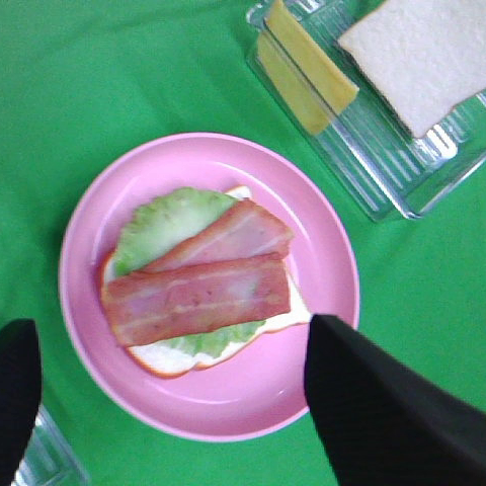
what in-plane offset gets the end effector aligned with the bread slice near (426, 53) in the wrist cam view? Right: 20.7 centimetres, up: 5.5 centimetres.
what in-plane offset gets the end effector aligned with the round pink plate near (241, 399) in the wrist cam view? Right: 5.1 centimetres, down: 16.6 centimetres.
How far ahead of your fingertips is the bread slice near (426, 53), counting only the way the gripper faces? Approximately 31.7 centimetres.
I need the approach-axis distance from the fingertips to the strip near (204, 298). Approximately 18.9 centimetres.
